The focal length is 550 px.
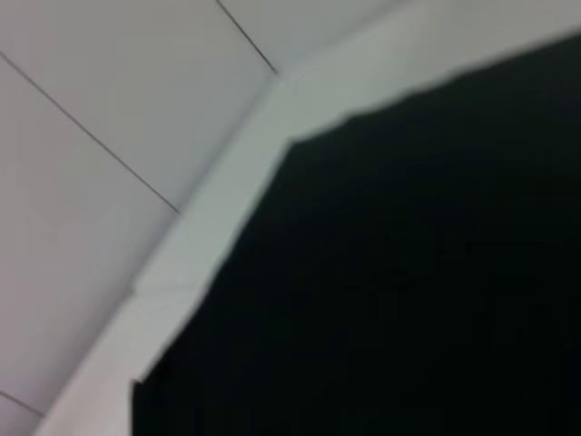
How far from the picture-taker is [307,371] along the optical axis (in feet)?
1.56

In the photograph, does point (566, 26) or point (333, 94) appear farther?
point (333, 94)

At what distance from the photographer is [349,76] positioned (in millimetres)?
886

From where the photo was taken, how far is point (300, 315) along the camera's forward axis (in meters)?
0.53

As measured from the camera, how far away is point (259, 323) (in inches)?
22.51

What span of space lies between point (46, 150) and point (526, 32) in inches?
27.11

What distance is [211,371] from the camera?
0.57m

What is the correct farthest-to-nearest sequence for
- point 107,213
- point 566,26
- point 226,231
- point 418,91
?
point 107,213 → point 226,231 → point 418,91 → point 566,26

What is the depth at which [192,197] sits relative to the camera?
981 mm

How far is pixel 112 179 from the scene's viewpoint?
0.92 meters

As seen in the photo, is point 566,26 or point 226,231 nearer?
point 566,26

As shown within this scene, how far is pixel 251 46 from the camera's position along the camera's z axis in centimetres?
111.4

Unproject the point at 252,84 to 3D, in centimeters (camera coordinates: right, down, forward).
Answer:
(-8.8, -27.4, 111.7)

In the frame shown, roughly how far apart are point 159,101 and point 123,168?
141 millimetres

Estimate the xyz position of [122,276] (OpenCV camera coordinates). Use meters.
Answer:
(-0.291, 0.094, 0.924)

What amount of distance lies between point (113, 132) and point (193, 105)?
166 millimetres

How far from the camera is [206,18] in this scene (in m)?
1.05

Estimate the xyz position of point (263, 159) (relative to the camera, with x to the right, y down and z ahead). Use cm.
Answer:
(-5.2, -9.8, 88.4)

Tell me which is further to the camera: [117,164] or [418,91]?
[117,164]

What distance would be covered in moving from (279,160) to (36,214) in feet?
1.23

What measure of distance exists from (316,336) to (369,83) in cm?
45.3

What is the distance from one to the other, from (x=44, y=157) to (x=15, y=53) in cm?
15.8

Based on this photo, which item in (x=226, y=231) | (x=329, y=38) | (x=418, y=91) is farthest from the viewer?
(x=329, y=38)
